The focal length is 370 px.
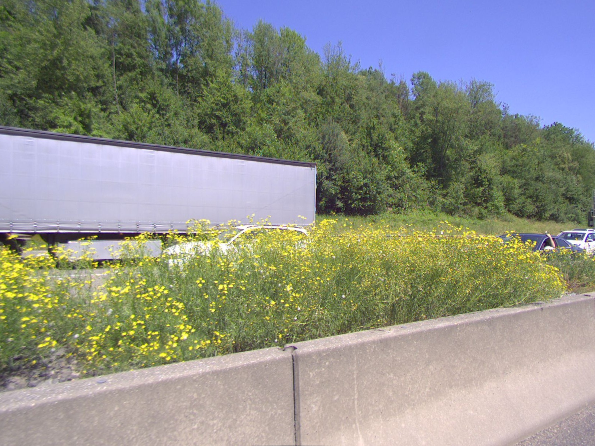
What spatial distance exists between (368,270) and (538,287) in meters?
1.67

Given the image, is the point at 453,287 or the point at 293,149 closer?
the point at 453,287

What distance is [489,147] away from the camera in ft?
188

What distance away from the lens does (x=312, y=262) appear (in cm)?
268

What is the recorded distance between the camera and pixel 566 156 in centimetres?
7564

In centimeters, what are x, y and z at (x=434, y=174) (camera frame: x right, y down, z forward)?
(1933, -658, 5206)

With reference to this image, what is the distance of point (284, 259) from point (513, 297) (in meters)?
2.18

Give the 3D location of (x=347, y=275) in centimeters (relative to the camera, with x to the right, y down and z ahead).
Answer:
(40, 40, 289)

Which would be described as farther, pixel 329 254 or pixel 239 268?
pixel 329 254

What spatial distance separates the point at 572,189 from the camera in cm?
7246

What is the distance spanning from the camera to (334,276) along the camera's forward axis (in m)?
2.83

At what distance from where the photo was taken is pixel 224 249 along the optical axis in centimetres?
251

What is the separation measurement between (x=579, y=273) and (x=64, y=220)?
40.9 feet

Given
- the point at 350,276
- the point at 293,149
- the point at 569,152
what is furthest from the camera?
the point at 569,152

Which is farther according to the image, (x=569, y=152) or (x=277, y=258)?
(x=569, y=152)

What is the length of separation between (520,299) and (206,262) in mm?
2735

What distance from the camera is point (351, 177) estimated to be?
35.9 metres

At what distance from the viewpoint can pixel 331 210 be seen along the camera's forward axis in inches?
647

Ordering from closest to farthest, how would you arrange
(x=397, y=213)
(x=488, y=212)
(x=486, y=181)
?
(x=397, y=213) < (x=488, y=212) < (x=486, y=181)

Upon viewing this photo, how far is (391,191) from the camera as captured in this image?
45.8 meters

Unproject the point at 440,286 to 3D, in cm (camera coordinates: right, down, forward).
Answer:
(113, 48, 290)

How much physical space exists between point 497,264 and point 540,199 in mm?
67905

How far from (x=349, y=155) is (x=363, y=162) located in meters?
1.61
